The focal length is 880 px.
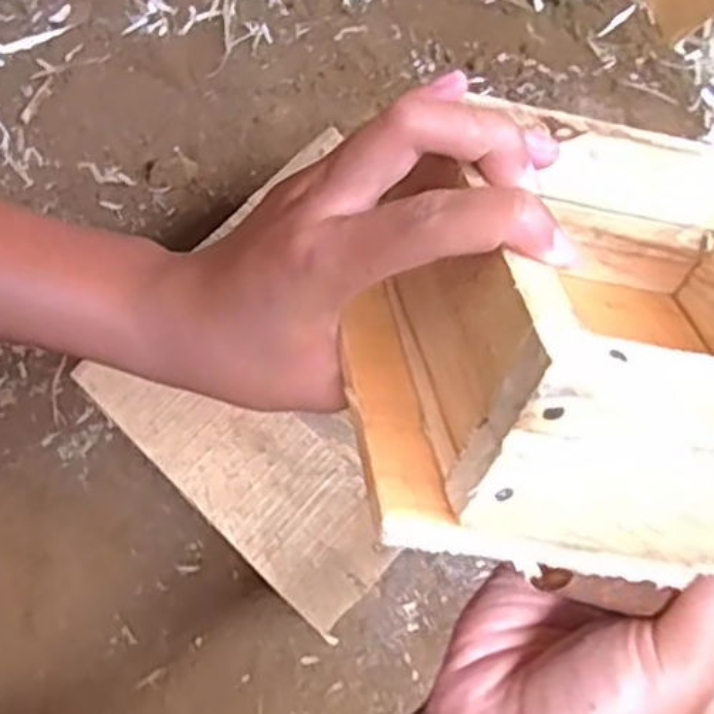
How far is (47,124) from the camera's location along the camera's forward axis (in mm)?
766

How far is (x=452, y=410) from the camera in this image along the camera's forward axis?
28.2 centimetres

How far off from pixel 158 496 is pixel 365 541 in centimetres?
16.5

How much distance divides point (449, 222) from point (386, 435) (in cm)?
7.1

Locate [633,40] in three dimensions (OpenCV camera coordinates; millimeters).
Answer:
(262, -313, 894)

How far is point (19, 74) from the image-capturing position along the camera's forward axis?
0.772 m

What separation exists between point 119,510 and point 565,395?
1.540 ft

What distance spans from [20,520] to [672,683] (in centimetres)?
44.5

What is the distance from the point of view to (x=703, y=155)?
0.366 metres

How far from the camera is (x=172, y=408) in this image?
58.3 cm

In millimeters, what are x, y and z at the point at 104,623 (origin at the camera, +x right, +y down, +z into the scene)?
(-181, 186, 625)

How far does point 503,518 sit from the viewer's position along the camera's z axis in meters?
0.269

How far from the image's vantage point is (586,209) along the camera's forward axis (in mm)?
366

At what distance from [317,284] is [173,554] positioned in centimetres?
41.3

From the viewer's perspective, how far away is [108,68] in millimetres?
794

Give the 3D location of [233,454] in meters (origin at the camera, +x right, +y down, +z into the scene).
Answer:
(-0.084, 0.062, 0.583)

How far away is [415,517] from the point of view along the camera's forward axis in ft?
0.878

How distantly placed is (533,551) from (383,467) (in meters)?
0.046
